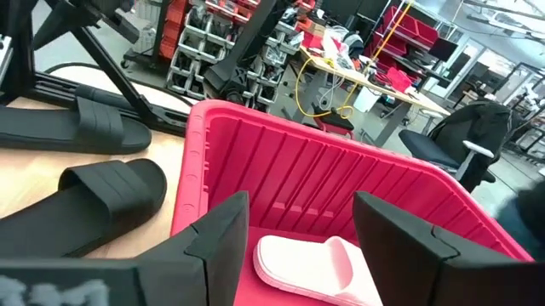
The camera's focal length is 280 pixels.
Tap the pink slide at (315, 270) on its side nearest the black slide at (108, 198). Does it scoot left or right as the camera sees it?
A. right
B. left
A
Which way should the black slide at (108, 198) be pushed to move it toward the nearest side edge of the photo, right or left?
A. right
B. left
B
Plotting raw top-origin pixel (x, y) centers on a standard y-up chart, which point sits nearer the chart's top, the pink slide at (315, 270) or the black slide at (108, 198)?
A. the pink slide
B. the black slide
A
